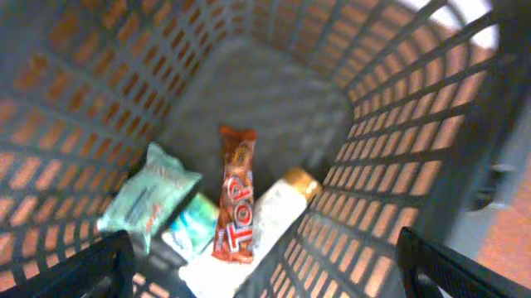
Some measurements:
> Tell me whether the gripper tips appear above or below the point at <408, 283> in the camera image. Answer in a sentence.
In the camera image, the gripper tips are above the point at <408, 283>.
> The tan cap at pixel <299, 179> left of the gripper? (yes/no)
No.
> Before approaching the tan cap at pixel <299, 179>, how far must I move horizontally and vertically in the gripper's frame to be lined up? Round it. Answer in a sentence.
Move the gripper 4cm right and 11cm down.
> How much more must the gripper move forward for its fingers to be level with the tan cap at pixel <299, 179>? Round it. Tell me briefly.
22cm from the fingertips.
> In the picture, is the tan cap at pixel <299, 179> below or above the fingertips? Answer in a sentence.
The tan cap at pixel <299, 179> appears above the fingertips in the picture.
